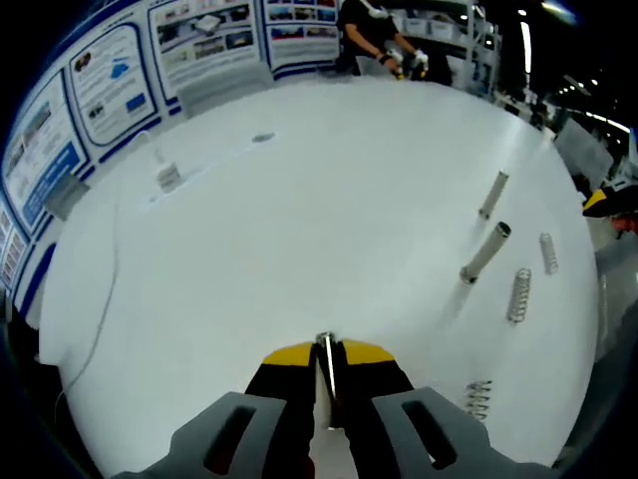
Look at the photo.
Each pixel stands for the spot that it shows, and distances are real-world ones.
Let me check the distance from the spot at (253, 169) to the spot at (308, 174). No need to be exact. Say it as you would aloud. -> Eight centimetres
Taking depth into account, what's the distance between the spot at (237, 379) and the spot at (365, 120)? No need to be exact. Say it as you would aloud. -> Forty-four centimetres
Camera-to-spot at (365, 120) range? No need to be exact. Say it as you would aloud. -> Thirty-six centimetres
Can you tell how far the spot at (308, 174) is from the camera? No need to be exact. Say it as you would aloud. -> Twenty-four centimetres
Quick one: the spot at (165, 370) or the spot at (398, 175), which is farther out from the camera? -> The spot at (398, 175)
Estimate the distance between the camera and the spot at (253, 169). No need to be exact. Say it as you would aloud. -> Twenty-six centimetres
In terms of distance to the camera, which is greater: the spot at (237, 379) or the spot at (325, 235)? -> The spot at (325, 235)
